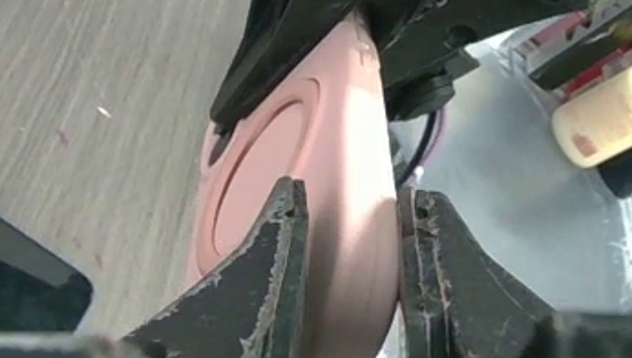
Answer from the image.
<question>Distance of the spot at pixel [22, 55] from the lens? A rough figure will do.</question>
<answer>About 0.45 m</answer>
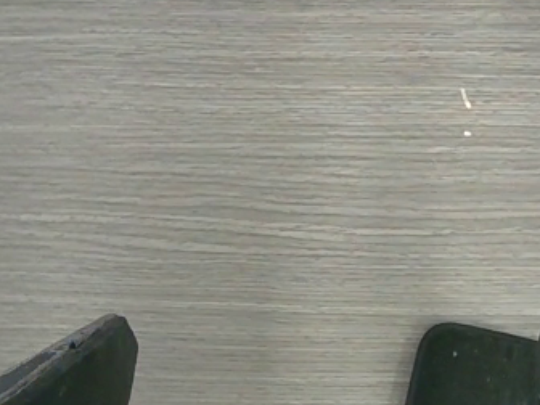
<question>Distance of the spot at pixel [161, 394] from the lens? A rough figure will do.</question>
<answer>About 0.31 m</answer>
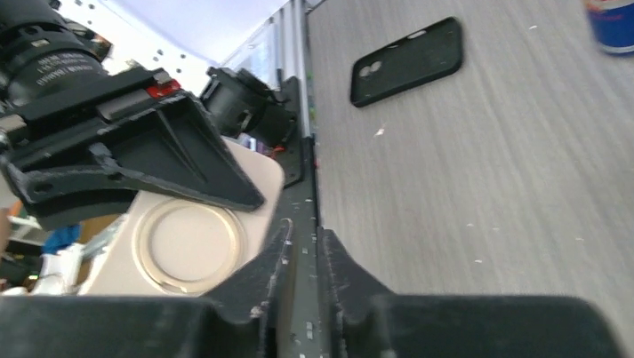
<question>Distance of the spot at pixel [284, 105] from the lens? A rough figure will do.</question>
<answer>About 0.61 m</answer>
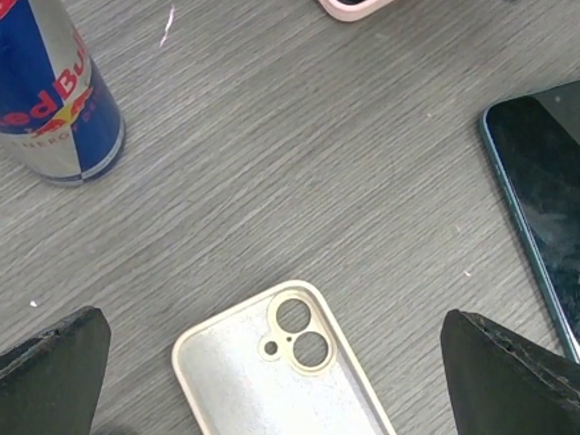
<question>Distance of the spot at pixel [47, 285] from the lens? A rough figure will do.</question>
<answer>About 0.27 m</answer>
